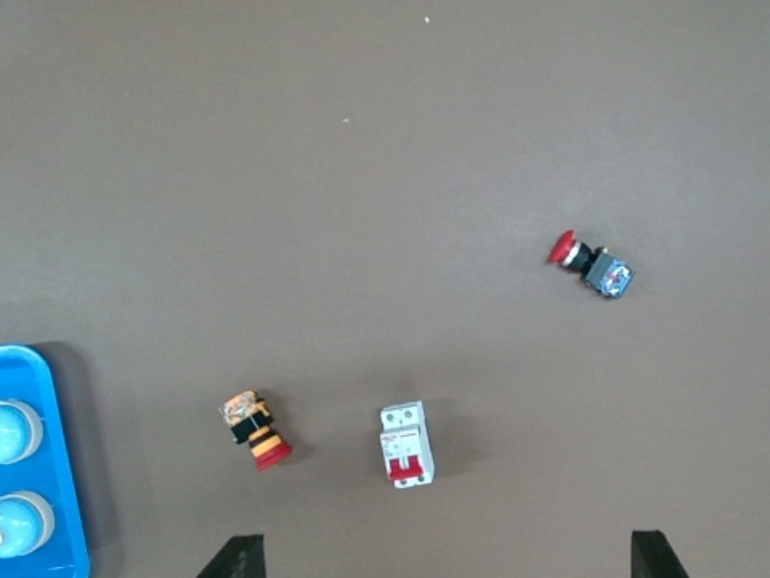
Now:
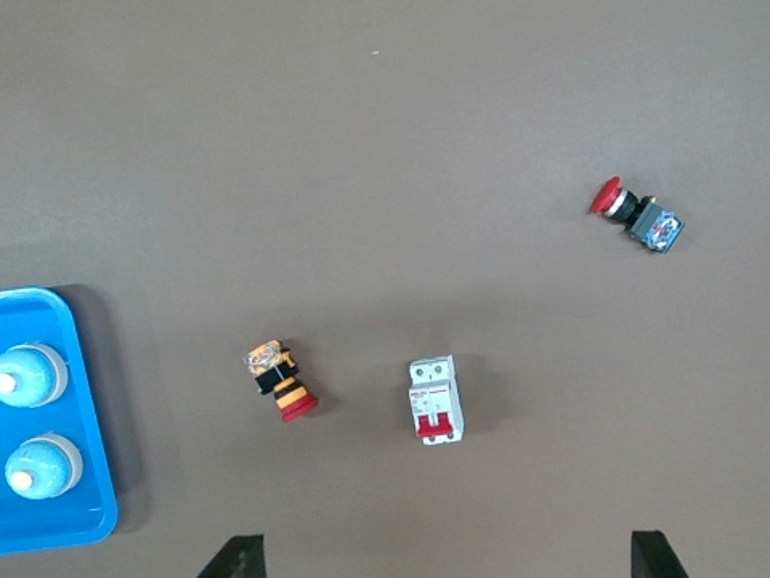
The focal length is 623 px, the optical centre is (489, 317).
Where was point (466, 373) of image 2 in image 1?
[435, 417]
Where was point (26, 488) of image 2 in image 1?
out of view
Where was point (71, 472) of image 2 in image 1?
[42, 529]
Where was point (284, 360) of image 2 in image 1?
[259, 410]
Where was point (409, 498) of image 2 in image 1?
[382, 543]
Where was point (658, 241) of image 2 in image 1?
[611, 288]
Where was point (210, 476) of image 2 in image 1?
[185, 527]
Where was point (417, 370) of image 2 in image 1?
[388, 415]
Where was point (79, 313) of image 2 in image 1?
[56, 369]
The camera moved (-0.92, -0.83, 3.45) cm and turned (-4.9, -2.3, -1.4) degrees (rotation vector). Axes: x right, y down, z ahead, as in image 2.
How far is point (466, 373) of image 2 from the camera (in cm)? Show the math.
Match in image 1: (435, 417)
Lens distortion: small
Without the rotation = (435, 417) rotated by (4.9, 2.3, 1.4) degrees = (459, 362)
Shift in y = 362 − 373 = -11 px
Pixels from centre = 362 − 317 = 45 px
Depth = (focal length × move down − pixels from centre × move ahead) ÷ shift = (623 × (-0.83) − 45 × 3.45) ÷ (-11) = (-517.09 − 155.25) ÷ (-11) = -672.34 ÷ (-11) = 61.1 cm
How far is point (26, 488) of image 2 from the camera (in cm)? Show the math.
Match in image 1: out of view, so can't triangulate
Estimated depth ≈ 60.3 cm
